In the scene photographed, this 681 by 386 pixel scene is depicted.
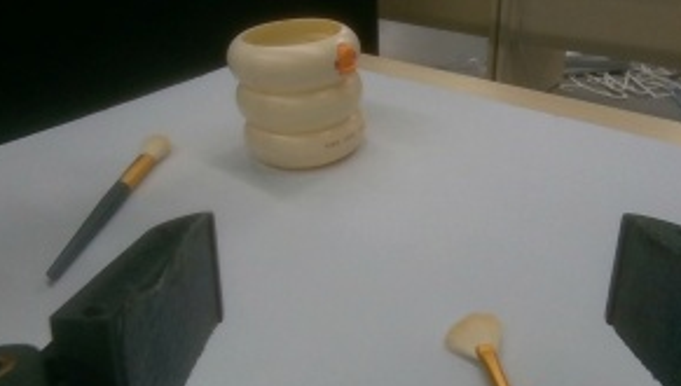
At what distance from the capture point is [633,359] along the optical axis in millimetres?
231

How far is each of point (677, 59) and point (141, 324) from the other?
1.699 metres

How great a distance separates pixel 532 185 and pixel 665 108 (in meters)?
1.901

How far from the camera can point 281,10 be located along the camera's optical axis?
79.8 centimetres

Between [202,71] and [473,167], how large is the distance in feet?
1.467

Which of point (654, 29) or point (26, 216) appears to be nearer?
point (26, 216)

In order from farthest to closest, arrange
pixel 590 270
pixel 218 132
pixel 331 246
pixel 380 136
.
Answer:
pixel 218 132 > pixel 380 136 > pixel 331 246 > pixel 590 270

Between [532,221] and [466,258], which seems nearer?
[466,258]

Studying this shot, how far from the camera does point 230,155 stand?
1.460 ft

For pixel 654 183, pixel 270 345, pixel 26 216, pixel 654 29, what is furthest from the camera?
pixel 654 29

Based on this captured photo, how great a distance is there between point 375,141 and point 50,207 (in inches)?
10.30

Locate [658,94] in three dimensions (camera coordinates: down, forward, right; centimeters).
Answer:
(-39.6, 198.5, 128.6)

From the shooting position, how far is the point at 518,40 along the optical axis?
5.547 ft

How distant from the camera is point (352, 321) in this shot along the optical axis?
270 millimetres

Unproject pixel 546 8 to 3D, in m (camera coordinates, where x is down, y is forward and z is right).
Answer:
(-0.580, 1.572, 0.649)

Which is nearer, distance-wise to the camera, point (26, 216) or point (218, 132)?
point (26, 216)

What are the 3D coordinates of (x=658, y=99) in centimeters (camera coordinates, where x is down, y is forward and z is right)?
(-37.0, 194.6, 126.1)

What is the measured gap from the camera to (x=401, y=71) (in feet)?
2.173

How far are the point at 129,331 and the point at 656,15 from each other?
167.9cm

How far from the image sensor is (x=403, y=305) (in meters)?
0.277

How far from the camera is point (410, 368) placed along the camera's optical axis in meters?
0.241

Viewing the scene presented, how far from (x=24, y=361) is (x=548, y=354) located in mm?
231

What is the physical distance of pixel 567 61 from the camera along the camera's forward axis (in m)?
2.300
